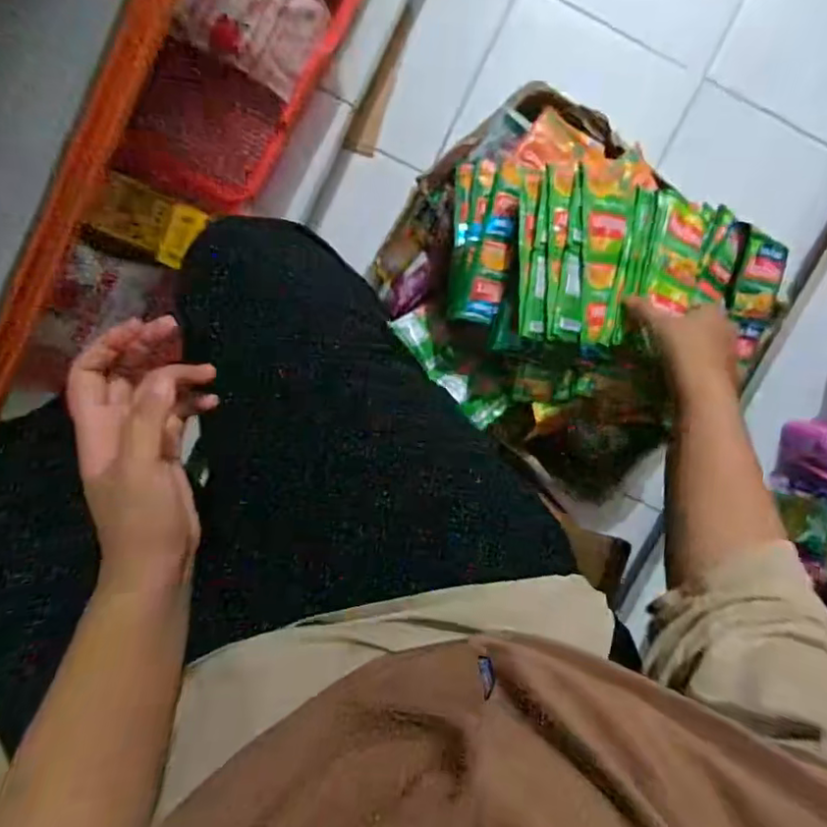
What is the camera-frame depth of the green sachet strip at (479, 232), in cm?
63.9
